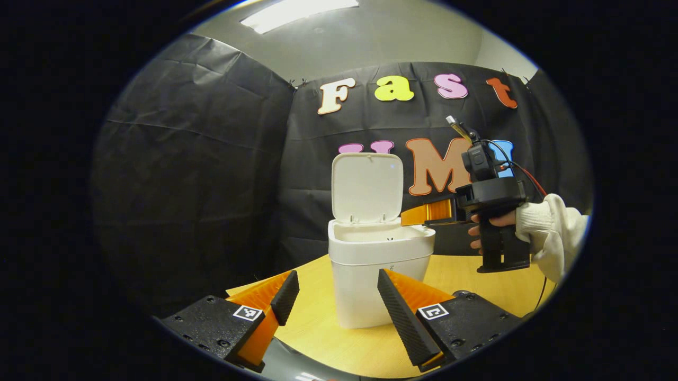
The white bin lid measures 195 mm across.
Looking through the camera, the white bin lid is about 425 mm away.
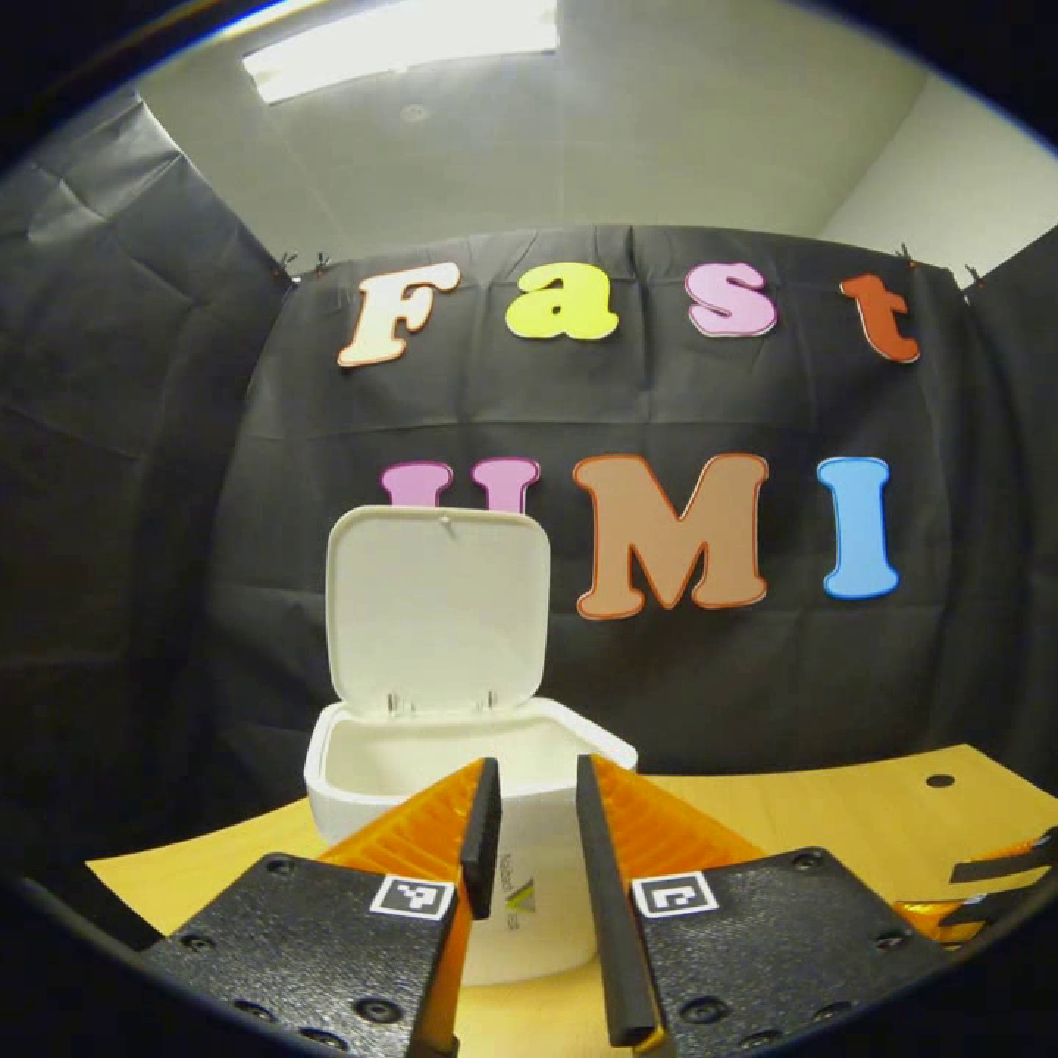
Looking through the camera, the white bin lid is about 377 mm away.
